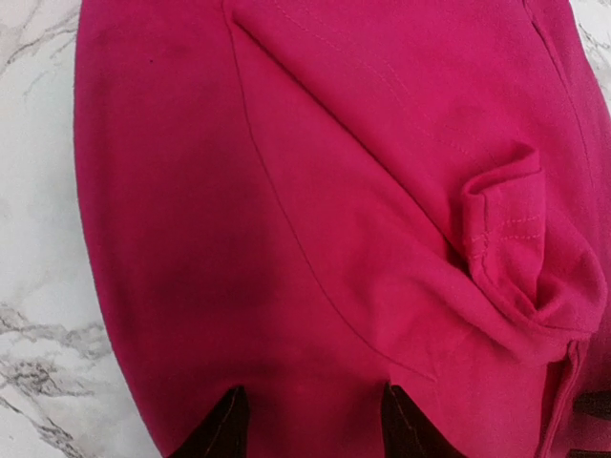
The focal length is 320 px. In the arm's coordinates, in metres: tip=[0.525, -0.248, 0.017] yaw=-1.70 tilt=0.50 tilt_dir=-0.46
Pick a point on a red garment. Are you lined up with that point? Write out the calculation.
Red garment: at (345, 197)
Where the gripper would land: (314, 402)
Gap right in the image ≈ 0.011 m
Gap up in the image ≈ 0.065 m
Image right, in the arm's axes = (cos(yaw), sin(yaw)) = (cos(-1.70), sin(-1.70)) = (-0.129, -0.992)
Image up, in the arm's axes = (-sin(yaw), cos(yaw)) = (0.992, -0.129)
Move = gap right · image right + gap up · image up = 0.011 · (-0.129, -0.992) + 0.065 · (0.992, -0.129) = (0.063, -0.019) m
New position = tip + move = (0.525, -0.248) + (0.063, -0.019) = (0.588, -0.267) m
Distance to move = √(0.063² + (-0.019)²) = 0.066 m
Lined up (within 0.02 m)? 0.066 ≥ 0.02, so no
